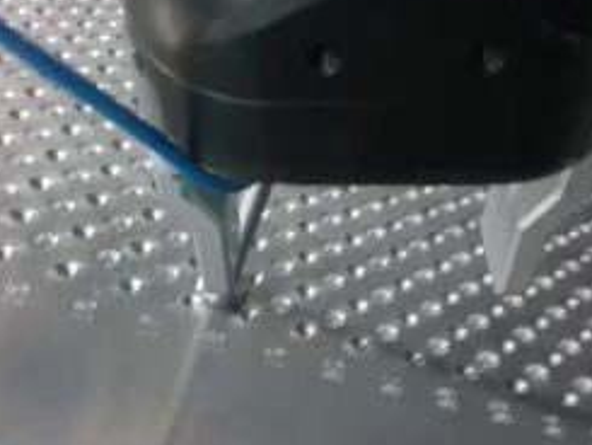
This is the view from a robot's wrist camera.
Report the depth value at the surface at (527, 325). I'd estimate 290 mm.
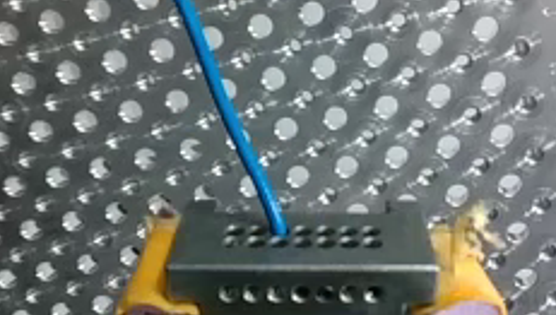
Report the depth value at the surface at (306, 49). I'd estimate 273 mm.
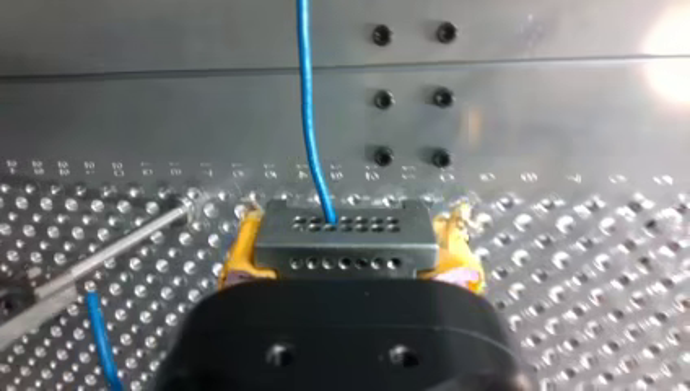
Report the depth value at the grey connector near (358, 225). I'd estimate 123 mm.
